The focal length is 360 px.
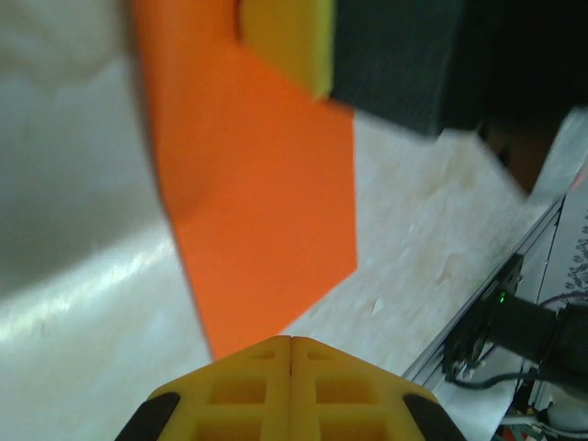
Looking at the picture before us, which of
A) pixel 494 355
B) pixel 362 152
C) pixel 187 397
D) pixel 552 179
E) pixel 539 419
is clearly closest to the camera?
pixel 187 397

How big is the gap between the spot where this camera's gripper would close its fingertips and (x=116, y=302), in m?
0.060

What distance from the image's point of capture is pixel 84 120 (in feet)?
0.310

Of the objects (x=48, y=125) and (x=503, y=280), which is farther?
(x=503, y=280)

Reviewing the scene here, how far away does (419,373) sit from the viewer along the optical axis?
13.36 inches

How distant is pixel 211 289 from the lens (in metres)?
0.140

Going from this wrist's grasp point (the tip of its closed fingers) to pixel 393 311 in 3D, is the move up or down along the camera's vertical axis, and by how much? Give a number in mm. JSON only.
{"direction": "down", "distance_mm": 29}

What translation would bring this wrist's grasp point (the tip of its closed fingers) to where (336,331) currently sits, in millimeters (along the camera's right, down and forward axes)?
(28, 29, 119)

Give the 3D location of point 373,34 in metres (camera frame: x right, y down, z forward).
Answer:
(0.021, -0.046, 0.088)

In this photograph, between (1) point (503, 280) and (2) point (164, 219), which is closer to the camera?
(2) point (164, 219)

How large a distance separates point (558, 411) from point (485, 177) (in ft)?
3.122

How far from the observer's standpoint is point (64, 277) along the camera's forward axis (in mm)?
102

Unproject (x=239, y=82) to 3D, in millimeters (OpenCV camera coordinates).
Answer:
(-17, -48, 123)

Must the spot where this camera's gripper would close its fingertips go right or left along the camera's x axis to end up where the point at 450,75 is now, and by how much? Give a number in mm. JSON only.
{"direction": "right", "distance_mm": 40}

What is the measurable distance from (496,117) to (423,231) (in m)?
0.166

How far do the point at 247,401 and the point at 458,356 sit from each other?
1.257 feet

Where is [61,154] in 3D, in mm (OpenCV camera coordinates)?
(-59, -18, 93)

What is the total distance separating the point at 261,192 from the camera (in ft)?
0.470

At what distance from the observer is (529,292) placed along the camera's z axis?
0.628 m

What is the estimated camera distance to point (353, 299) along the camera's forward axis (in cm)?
21.6

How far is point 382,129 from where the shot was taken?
0.615 ft

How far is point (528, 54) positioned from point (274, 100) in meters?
0.080

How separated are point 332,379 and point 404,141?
16.6 cm

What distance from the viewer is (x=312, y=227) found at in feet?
0.561

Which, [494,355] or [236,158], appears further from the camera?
[494,355]

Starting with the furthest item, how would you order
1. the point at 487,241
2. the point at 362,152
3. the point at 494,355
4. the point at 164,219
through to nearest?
the point at 494,355 > the point at 487,241 > the point at 362,152 > the point at 164,219

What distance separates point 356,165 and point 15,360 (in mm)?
153
